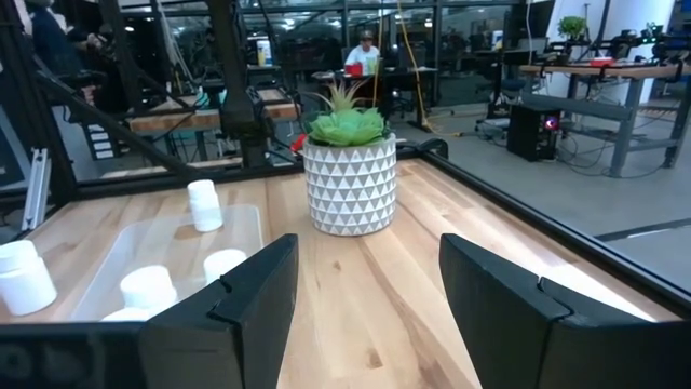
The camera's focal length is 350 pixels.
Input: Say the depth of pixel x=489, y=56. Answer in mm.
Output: I'd say 3629 millimeters.
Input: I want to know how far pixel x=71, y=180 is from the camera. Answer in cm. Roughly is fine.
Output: Its depth is about 65 centimeters.
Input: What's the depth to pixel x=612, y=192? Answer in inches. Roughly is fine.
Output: Depth: 99 inches.
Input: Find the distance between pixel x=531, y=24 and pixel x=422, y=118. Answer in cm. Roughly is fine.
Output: That's roughly 151 centimeters.
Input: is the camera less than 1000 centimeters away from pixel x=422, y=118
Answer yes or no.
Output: yes
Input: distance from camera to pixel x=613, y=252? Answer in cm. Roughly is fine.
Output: It's roughly 39 centimeters from the lens.
